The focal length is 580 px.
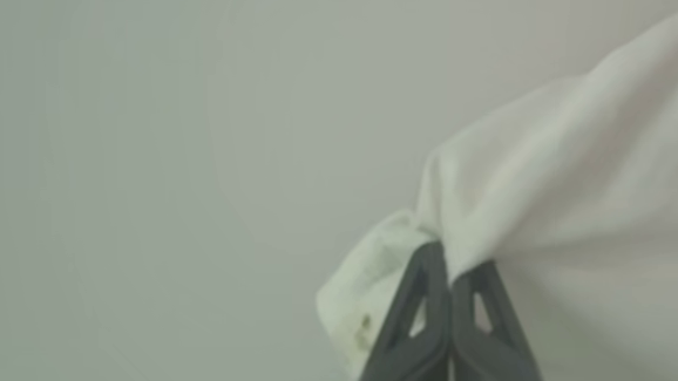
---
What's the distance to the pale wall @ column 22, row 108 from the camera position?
0.293m.
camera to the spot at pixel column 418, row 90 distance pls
0.266m.
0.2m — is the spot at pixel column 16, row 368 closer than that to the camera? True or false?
False.
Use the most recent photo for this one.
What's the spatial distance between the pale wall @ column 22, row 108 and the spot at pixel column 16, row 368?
0.149m.
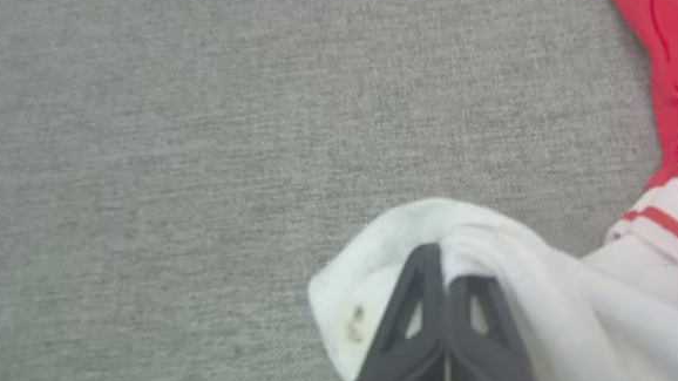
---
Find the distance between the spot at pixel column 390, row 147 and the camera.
0.150m.
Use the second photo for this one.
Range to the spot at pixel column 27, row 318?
0.153m.
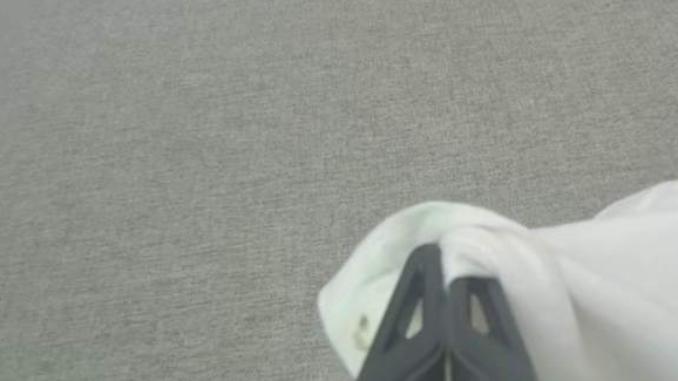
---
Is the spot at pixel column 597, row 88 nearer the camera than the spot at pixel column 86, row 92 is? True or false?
True.
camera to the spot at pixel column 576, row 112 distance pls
0.212m.
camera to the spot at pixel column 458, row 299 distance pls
0.083m.
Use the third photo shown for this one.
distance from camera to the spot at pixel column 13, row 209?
0.257m.
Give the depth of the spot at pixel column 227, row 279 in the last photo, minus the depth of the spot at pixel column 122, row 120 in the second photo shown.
0.027m.
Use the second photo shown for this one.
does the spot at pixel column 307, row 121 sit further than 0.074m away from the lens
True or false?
True.
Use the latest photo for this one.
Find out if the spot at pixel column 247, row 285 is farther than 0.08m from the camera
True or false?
True.
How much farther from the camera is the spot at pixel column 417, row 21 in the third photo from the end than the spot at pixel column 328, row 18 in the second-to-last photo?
0.075m.
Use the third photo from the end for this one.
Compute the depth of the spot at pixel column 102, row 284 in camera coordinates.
0.323m.
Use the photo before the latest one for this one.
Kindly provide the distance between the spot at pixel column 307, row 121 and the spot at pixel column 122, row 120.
0.053m.
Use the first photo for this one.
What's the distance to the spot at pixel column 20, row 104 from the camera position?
0.293m.
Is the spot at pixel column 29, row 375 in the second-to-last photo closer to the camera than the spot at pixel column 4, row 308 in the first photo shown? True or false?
True.
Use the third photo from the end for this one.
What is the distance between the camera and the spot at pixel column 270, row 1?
0.261m.
